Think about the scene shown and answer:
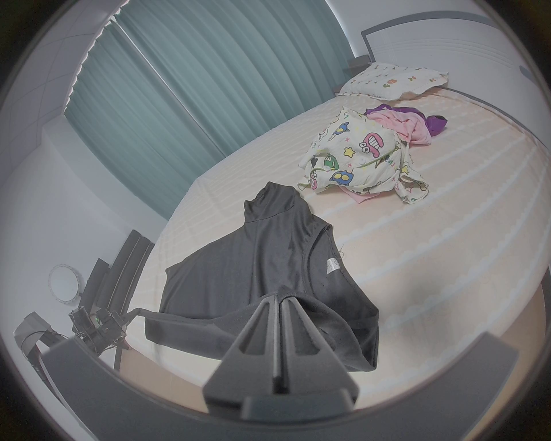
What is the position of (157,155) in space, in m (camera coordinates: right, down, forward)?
(-1.485, -0.822, 1.466)

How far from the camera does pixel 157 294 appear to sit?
0.46 meters

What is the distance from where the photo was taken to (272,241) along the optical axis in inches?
13.14

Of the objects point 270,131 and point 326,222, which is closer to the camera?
point 326,222

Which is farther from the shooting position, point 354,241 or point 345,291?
point 354,241

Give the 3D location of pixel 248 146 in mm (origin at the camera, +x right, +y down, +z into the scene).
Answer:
(-218, -590, 1107)

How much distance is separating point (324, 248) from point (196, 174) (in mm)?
1939

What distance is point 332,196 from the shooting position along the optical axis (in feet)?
1.08

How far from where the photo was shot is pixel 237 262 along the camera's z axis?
0.35 meters

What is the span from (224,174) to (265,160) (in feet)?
1.19

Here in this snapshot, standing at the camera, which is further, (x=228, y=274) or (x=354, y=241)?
(x=228, y=274)

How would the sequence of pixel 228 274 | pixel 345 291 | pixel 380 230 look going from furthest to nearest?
pixel 228 274 > pixel 380 230 > pixel 345 291

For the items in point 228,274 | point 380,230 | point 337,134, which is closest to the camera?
point 380,230

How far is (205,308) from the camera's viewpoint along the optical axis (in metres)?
0.30

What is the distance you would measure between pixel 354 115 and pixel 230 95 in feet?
4.61

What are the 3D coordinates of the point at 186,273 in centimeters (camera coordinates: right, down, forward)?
(-29.2, 17.2, 42.8)

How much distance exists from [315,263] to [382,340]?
160mm

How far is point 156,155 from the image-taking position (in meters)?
1.46

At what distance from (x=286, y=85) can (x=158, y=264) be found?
1707mm

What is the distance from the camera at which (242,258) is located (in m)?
0.35

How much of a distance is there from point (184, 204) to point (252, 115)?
107.0 cm

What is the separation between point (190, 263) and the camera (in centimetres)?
44.9

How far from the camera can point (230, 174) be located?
2.750ft
